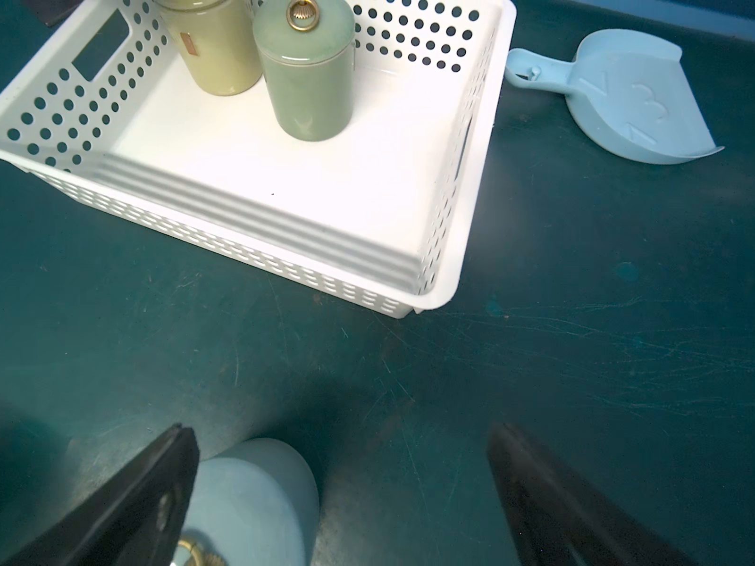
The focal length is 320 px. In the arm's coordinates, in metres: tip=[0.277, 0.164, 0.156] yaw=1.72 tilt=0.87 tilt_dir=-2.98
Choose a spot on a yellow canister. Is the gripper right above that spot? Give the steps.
Yellow canister: pixel (209, 26)
Spot straight below the gripper: (345, 431)
Gap right in the picture ≈ -0.116 m
Gap up in the picture ≈ 0.289 m
Picture right, in the arm's axes = (cos(yaw), sin(yaw)) = (cos(1.72), sin(1.72)) = (-0.149, 0.989)
Picture up, in the arm's axes = (-sin(yaw), cos(yaw)) = (-0.989, -0.149)
Move = gap right * picture right + gap up * picture up = -0.116 * (-0.149, 0.989) + 0.289 * (-0.989, -0.149) = (-0.269, -0.158) m
Goal = tip + move = (0.277, 0.164) + (-0.269, -0.158) = (0.008, 0.006) m
Distance to move = sqrt((-0.269)^2 + (-0.158)^2) = 0.312 m
Lined up (within 0.02 m)? 0.312 >= 0.02, so no
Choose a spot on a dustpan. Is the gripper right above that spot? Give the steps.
Dustpan: pixel (624, 85)
Spot straight below the gripper: (345, 431)
Gap right in the picture ≈ 0.289 m
Gap up in the picture ≈ 0.305 m
Picture right, in the arm's axes = (cos(yaw), sin(yaw)) = (cos(1.72), sin(1.72)) = (-0.149, 0.989)
Picture up, in the arm's axes = (-sin(yaw), cos(yaw)) = (-0.989, -0.149)
Move = gap right * picture right + gap up * picture up = 0.289 * (-0.149, 0.989) + 0.305 * (-0.989, -0.149) = (-0.345, 0.240) m
Goal = tip + move = (0.277, 0.164) + (-0.345, 0.240) = (-0.068, 0.404) m
Distance to move = sqrt((-0.345)^2 + 0.240^2) = 0.420 m
Lined up (within 0.02 m)? 0.420 >= 0.02, so no
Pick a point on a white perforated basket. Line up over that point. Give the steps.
White perforated basket: pixel (348, 213)
Spot straight below the gripper: (345, 431)
Gap right in the picture ≈ 0.002 m
Gap up in the picture ≈ 0.169 m
Picture right, in the arm's axes = (cos(yaw), sin(yaw)) = (cos(1.72), sin(1.72)) = (-0.149, 0.989)
Picture up, in the arm's axes = (-sin(yaw), cos(yaw)) = (-0.989, -0.149)
Move = gap right * picture right + gap up * picture up = 0.002 * (-0.149, 0.989) + 0.169 * (-0.989, -0.149) = (-0.167, -0.023) m
Goal = tip + move = (0.277, 0.164) + (-0.167, -0.023) = (0.110, 0.141) m
Distance to move = sqrt((-0.167)^2 + (-0.023)^2) = 0.169 m
Lined up before moving (within 0.02 m)? 0.169 >= 0.02, so no
